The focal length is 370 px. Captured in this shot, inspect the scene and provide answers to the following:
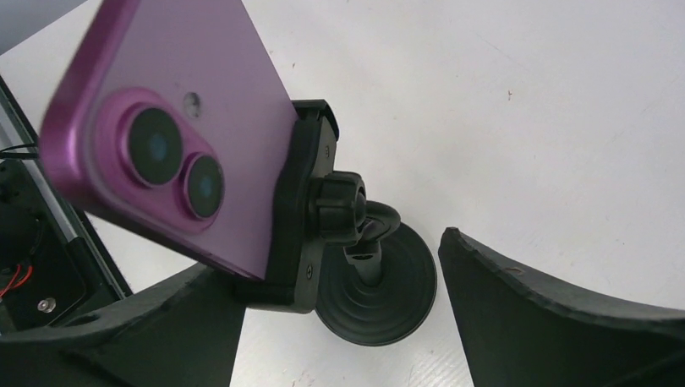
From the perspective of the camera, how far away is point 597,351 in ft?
0.221

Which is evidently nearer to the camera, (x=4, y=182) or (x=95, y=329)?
(x=95, y=329)

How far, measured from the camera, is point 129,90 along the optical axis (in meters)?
0.064

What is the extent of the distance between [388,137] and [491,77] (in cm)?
12.7

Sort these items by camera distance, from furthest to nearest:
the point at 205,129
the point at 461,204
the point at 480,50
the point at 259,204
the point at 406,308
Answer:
1. the point at 480,50
2. the point at 461,204
3. the point at 406,308
4. the point at 259,204
5. the point at 205,129

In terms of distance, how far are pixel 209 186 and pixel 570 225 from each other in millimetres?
327

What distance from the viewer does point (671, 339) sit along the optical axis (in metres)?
0.054

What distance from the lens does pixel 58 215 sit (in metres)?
0.383

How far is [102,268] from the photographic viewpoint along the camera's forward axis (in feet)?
1.164

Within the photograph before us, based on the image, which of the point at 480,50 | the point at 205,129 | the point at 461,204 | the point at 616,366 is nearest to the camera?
the point at 616,366

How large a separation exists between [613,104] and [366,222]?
1.105 feet

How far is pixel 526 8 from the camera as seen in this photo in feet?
1.313

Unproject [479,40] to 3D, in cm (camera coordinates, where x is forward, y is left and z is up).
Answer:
(39.3, -15.0, 16.7)

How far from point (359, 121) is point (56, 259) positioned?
0.329 m

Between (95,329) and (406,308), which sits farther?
(406,308)

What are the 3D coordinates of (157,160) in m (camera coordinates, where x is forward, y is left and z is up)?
(0.068, 0.034, 0.006)

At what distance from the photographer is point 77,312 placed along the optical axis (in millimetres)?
341

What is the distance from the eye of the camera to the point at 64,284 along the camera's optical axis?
1.141ft

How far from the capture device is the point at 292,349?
30.7cm

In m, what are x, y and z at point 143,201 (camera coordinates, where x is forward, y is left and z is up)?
(0.066, 0.036, -0.001)

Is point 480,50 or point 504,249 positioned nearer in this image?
point 504,249

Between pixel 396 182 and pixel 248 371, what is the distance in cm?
21.0

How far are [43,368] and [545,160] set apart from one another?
374 millimetres
